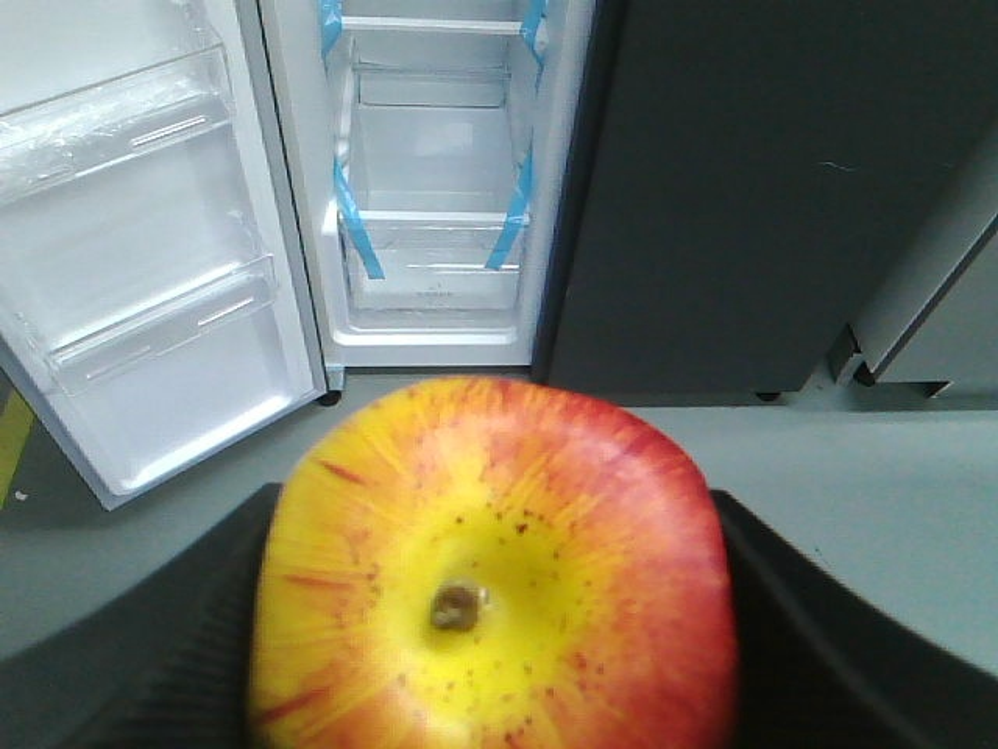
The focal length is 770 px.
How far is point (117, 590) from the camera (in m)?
1.143
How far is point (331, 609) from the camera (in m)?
0.090
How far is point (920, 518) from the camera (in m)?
1.310
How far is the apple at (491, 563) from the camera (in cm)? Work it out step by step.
Real size ≈ 5.7 cm
Edges: (264, 563), (725, 563)
Apparent size = 725 - 264 = 461 px
Distance = focal length × real size / apparent size = 770 × 5.7 / 461 = 9.5 cm
